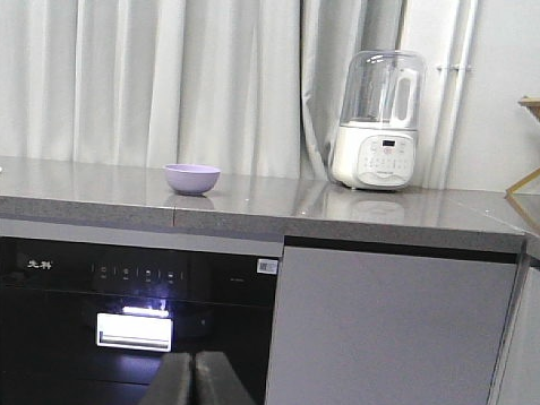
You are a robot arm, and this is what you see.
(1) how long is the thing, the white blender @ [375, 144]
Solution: 1.2 ft
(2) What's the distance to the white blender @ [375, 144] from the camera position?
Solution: 4.9 ft
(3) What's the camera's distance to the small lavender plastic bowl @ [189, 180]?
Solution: 4.1 ft
